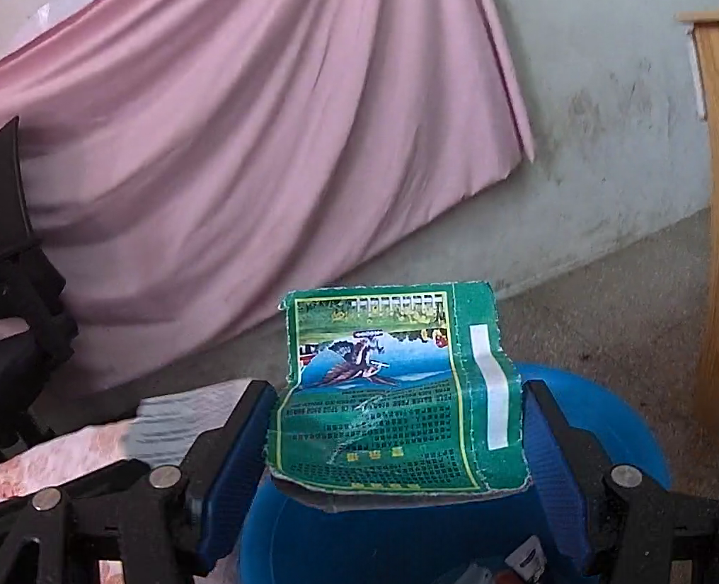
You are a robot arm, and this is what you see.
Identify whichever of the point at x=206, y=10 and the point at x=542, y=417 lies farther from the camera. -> point at x=206, y=10
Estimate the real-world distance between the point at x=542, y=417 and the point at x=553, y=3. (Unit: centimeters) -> 133.5
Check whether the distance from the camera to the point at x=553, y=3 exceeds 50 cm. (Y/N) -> Y
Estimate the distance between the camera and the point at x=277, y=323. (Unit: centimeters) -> 119.7
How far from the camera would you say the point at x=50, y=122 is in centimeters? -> 82.8
